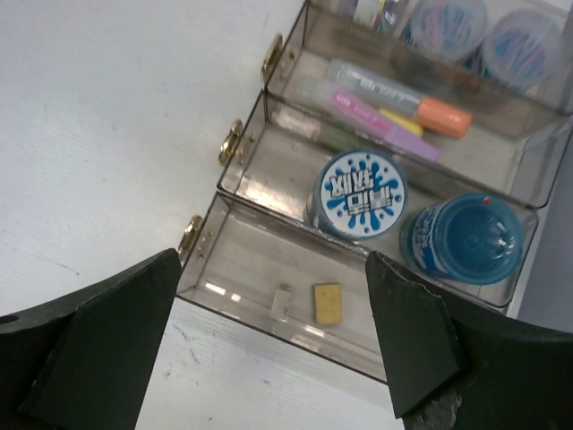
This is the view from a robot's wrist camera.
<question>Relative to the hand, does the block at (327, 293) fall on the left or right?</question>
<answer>right</answer>
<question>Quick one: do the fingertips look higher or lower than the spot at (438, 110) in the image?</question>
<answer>lower</answer>
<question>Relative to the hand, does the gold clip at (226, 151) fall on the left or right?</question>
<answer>left</answer>
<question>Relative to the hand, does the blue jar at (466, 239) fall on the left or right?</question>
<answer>right</answer>
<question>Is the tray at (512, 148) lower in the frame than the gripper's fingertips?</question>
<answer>no</answer>
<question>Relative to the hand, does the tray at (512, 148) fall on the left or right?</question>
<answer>right</answer>
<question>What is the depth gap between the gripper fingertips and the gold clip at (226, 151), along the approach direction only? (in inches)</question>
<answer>5.0 inches</answer>
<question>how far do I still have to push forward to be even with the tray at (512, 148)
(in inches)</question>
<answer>6.9 inches</answer>
